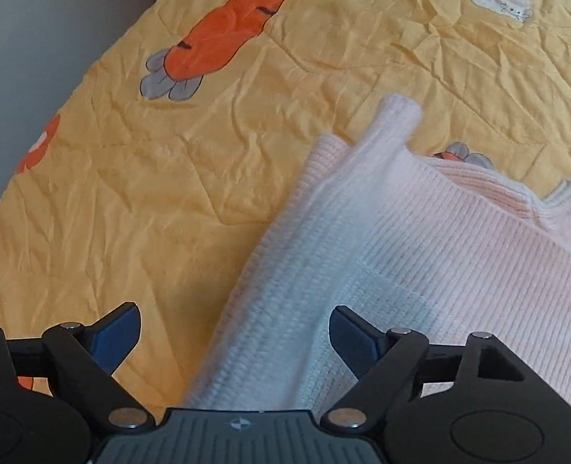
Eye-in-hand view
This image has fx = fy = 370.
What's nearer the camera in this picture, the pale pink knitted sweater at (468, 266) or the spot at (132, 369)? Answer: pale pink knitted sweater at (468, 266)
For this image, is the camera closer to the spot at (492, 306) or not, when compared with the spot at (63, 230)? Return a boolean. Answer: True
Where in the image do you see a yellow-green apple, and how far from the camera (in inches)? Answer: Yellow-green apple not found.
